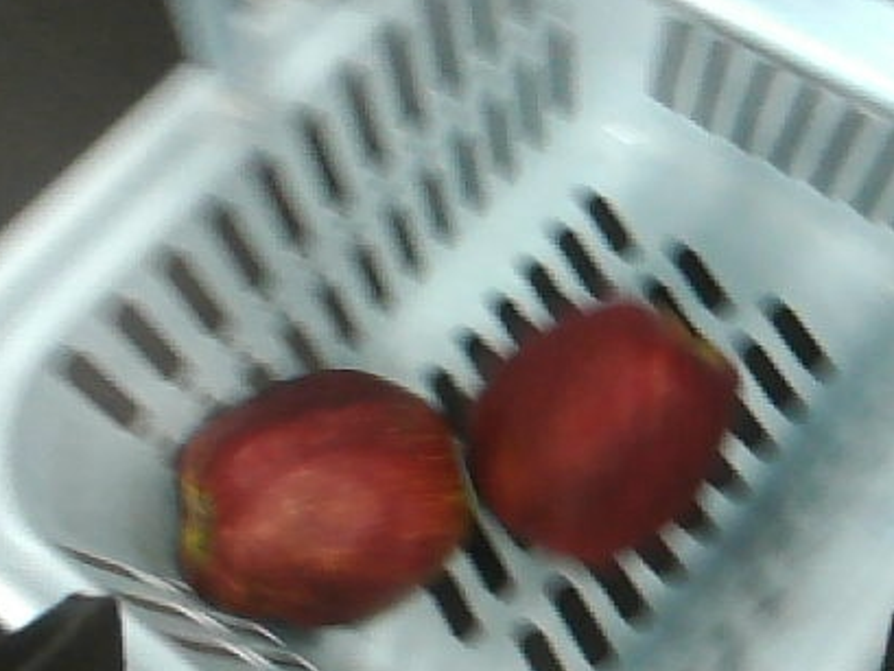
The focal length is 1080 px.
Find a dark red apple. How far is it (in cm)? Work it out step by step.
Pixel: (322, 497)
Edge pixels: (181, 503), (467, 495)
Size in pixels = √((467 - 181)² + (503 - 495)²) = 286 px
Physical size ≈ 7.7 cm
Depth = focal length × physical size / size in pixels = 1080 × 7.7 / 286 = 29.1 cm
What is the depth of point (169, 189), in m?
0.243
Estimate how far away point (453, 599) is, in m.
0.336
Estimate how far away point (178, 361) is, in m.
0.278
